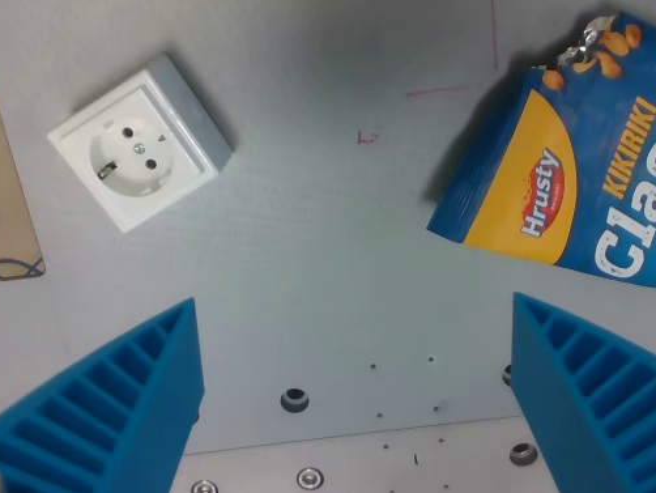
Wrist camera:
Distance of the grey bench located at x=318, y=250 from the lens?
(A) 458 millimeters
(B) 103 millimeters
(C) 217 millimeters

A

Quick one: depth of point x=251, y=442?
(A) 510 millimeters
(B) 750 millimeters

A

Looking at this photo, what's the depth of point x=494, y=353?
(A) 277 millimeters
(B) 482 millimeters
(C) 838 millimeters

B

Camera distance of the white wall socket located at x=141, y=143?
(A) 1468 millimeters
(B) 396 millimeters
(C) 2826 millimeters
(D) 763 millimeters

B

